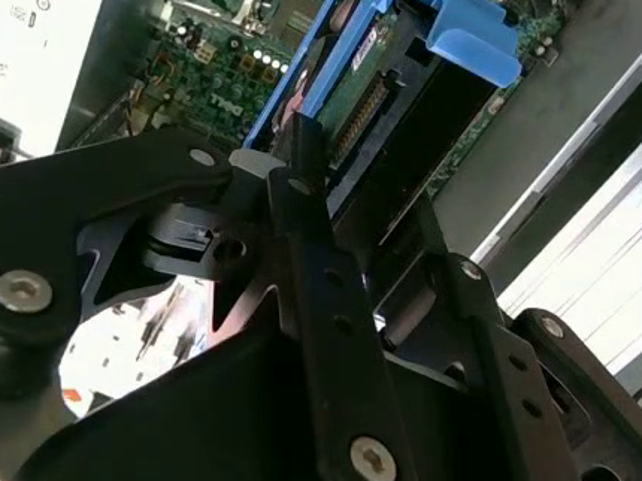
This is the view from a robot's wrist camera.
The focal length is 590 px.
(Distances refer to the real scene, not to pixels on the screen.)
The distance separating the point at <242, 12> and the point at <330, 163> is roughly 31.1 cm.
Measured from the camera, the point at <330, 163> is 13.7 cm away.
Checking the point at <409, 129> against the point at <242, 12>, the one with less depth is the point at <409, 129>.
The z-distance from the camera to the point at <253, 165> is 12.4 cm.
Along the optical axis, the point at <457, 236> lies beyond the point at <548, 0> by 7.1 cm.
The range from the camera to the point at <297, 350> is 7.7 cm.
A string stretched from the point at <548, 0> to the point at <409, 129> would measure 26.3 cm.
